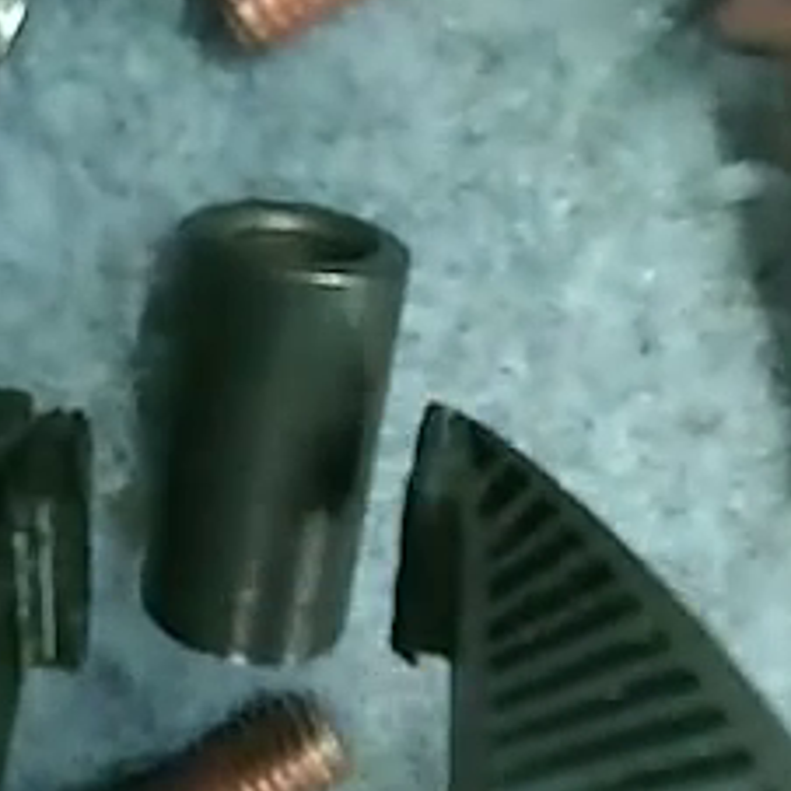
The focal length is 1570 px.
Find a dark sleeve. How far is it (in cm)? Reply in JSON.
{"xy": [264, 379], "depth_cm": 12.0}
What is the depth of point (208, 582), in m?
0.125
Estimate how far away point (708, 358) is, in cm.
13.9
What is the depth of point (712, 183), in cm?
13.3
